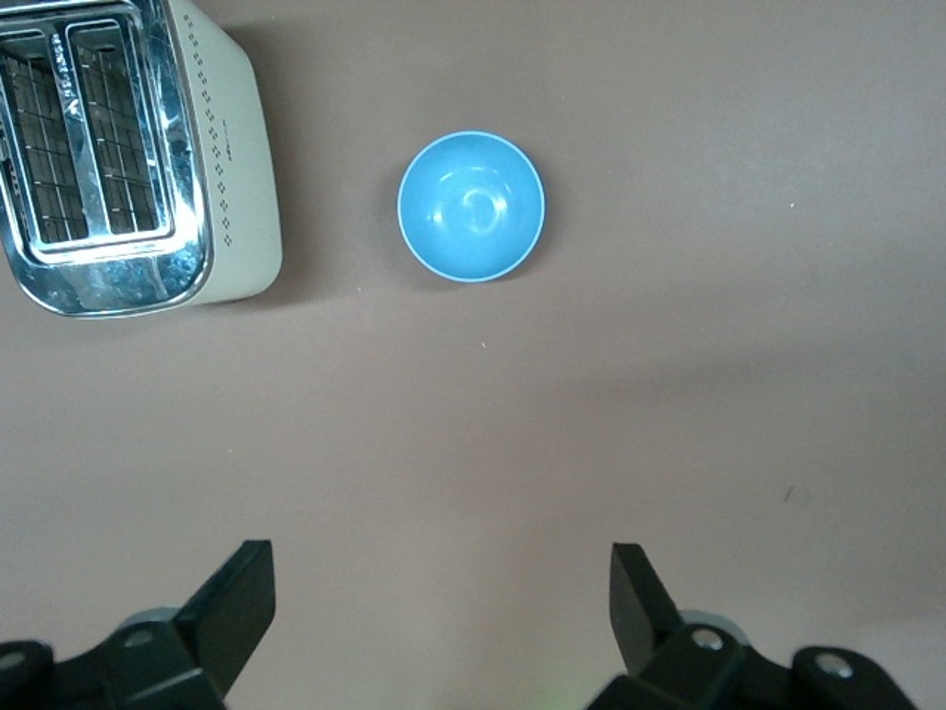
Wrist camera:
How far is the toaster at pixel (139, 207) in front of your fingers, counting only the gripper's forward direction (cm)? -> around 27.4 centimetres
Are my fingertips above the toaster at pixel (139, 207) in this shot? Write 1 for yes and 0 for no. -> 0
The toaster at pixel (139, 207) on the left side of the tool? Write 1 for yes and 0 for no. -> 1
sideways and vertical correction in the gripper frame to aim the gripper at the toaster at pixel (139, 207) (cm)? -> left: 24.3 centimetres, up: 15.3 centimetres
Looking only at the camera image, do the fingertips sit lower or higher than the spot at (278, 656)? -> higher
